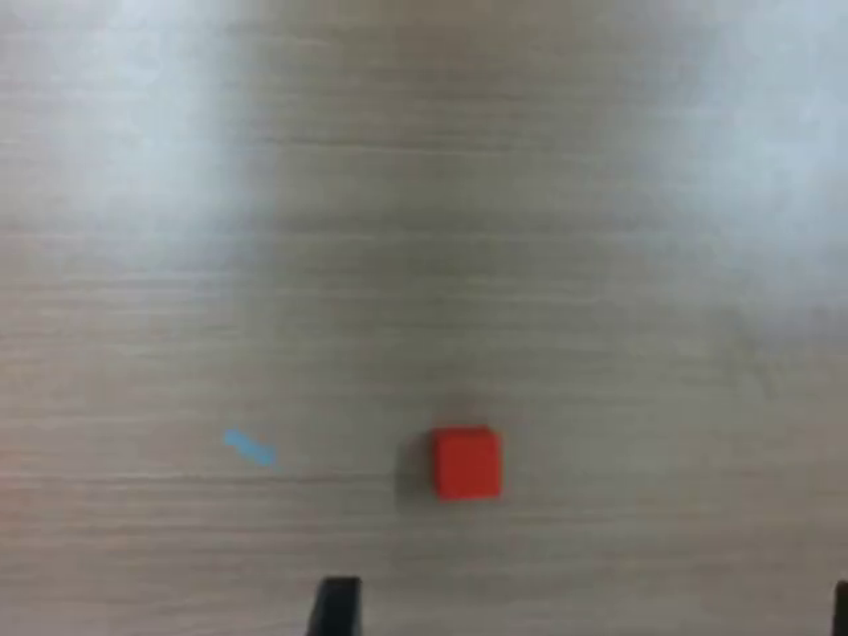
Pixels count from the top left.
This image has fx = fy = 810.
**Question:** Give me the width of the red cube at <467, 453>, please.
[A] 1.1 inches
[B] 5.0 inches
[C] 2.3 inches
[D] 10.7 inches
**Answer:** A

